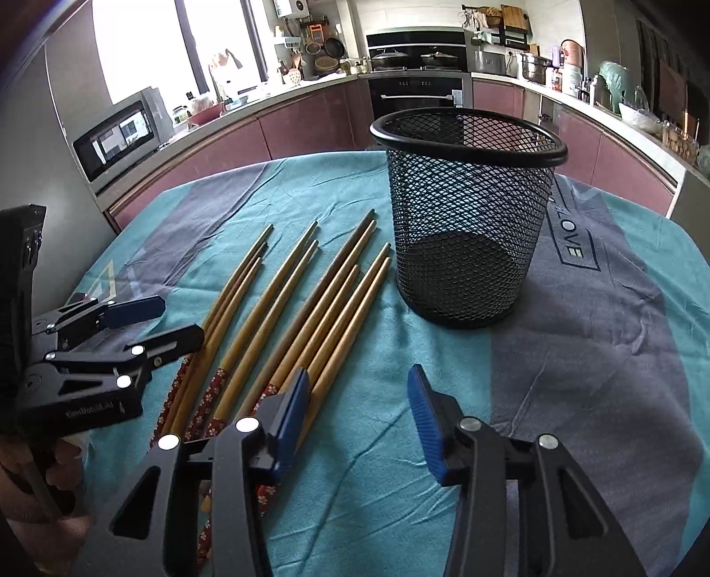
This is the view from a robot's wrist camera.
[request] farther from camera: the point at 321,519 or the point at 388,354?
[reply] The point at 388,354.
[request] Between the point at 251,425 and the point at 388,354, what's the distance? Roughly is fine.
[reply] Around 0.08 m.
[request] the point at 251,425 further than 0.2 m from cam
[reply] No.
